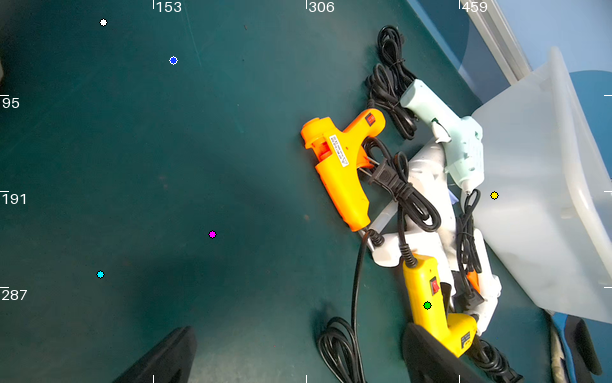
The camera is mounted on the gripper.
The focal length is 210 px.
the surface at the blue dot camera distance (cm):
15
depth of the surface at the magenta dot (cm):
14
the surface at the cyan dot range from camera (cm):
11
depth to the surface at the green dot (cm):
19
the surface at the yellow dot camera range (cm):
29
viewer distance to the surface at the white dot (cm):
13
